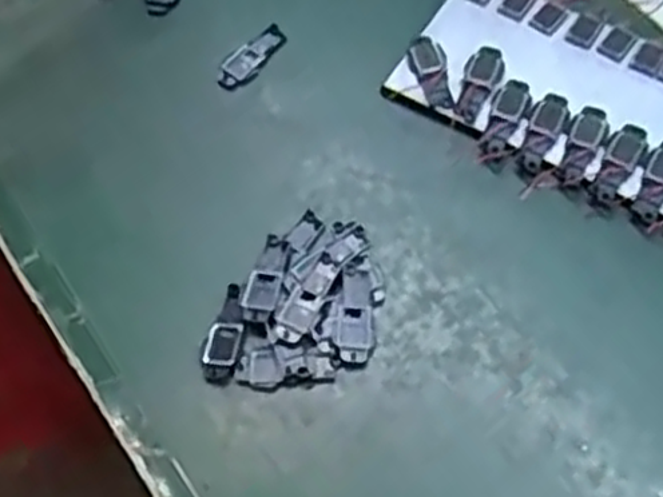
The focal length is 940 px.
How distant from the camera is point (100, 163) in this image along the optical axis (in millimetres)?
425

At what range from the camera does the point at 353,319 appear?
372 mm

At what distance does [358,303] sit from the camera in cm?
37.5

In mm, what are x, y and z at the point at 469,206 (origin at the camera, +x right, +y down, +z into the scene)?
(59, -18, 396)

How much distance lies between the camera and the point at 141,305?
0.38m

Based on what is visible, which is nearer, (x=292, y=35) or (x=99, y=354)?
(x=99, y=354)

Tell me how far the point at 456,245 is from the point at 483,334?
0.135ft

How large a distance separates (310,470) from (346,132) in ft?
0.50

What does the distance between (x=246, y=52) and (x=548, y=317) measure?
7.44 inches

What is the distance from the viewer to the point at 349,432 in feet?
1.16

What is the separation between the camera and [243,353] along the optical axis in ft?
1.21

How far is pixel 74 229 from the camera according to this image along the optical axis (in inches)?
16.09

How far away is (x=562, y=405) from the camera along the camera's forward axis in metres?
0.35

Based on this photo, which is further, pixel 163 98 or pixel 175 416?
pixel 163 98

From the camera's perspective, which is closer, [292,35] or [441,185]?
[441,185]

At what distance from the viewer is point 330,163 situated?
41.5cm

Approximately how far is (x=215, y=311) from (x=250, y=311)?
0.59 inches

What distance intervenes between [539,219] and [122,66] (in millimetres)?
212

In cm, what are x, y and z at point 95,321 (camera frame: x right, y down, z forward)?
(-9.6, 3.0, 38.5)

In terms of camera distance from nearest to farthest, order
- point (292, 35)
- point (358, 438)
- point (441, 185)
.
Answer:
point (358, 438)
point (441, 185)
point (292, 35)

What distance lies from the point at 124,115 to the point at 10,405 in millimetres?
676

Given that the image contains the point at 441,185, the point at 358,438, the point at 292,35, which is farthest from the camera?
the point at 292,35

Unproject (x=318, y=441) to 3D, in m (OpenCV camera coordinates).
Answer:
(-0.005, 0.073, 0.354)
